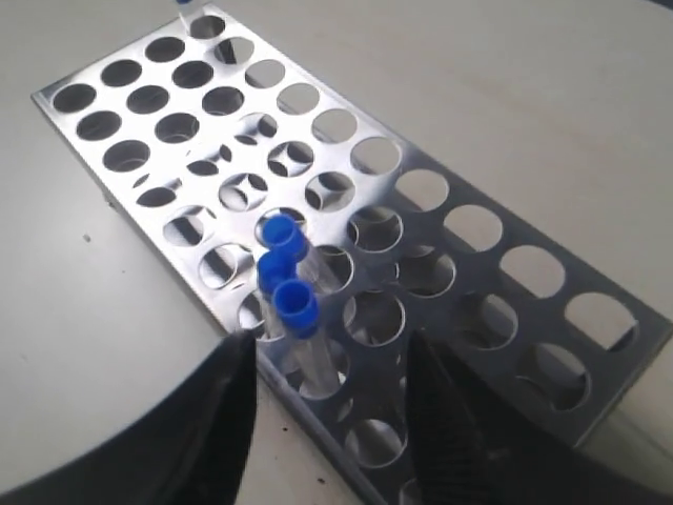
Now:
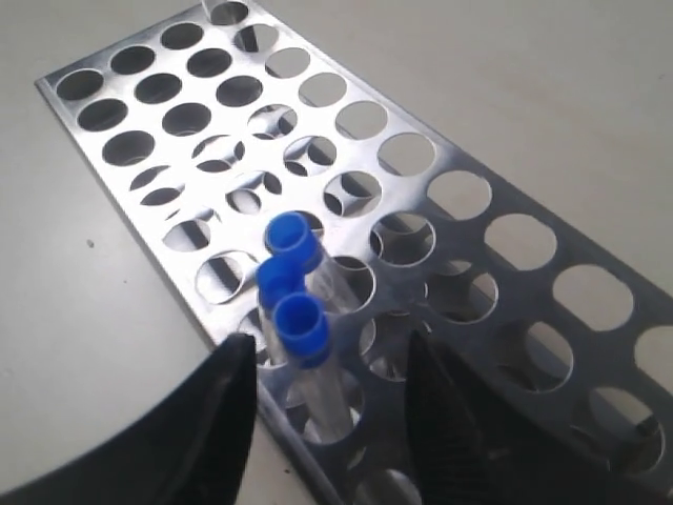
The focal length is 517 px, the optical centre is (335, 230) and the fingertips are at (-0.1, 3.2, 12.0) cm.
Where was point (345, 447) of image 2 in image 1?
[335, 403]
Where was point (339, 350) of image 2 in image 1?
[326, 324]
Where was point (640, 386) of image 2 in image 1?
[571, 341]
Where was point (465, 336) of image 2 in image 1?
[430, 307]
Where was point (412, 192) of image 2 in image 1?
[382, 188]
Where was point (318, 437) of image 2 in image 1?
[312, 395]
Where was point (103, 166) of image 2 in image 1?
[103, 172]
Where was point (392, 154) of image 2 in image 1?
[361, 150]
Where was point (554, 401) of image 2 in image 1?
[502, 355]
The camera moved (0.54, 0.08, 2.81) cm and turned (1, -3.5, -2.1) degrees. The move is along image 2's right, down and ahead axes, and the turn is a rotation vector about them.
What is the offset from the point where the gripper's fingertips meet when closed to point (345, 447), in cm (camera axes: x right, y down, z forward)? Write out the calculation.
Same point in image 1: (335, 403)
Lens distortion: small
Without the rotation = (335, 403) rotated by (-1, 3.5, 2.1) degrees = (360, 414)
Disparity in y = 414 - 447 = -33 px
Pixels from centre = 414 - 230 = 184 px
Depth = (focal length * move down - pixels from centre * move ahead) / disparity = (517 * 0.08 - 184 * 2.81) / (-33) = (41.36 - 517.04) / (-33) = -475.68 / (-33) = 14.4 cm
Right of the camera = (x - centre x) * depth / focal length = (345 - 335) * 14.4 / 517 = 0.3 cm
Down from the camera = (y - centre y) * depth / focal length = (447 - 230) * 14.4 / 517 = 6.0 cm
From the fingertips = (right, down, depth) - fingertips = (0.3, 6.0, 14.4) - (-0.1, 3.2, 12.0) = (0.4, 2.8, 2.4) cm
Between the fingers? no
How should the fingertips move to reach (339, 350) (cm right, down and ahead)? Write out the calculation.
Same point in image 1: (326, 324)
Lens distortion: small
Without the rotation = (326, 324) rotated by (-1, 3.5, 2.1) degrees = (354, 334)
Disparity in y = 334 - 350 = -16 px
Pixels from centre = 334 - 230 = 104 px
Depth = (focal length * move down - pixels from centre * move ahead) / disparity = (517 * 0.08 - 104 * 2.81) / (-16) = (41.36 - 292.24) / (-16) = -250.88 / (-16) = 15.7 cm
Right of the camera = (x - centre x) * depth / focal length = (339 - 335) * 15.7 / 517 = 0.1 cm
Down from the camera = (y - centre y) * depth / focal length = (350 - 230) * 15.7 / 517 = 3.6 cm
From the fingertips = (right, down, depth) - fingertips = (0.1, 3.6, 15.7) - (-0.1, 3.2, 12.0) = (0.2, 0.4, 3.7) cm
Between the fingers? no
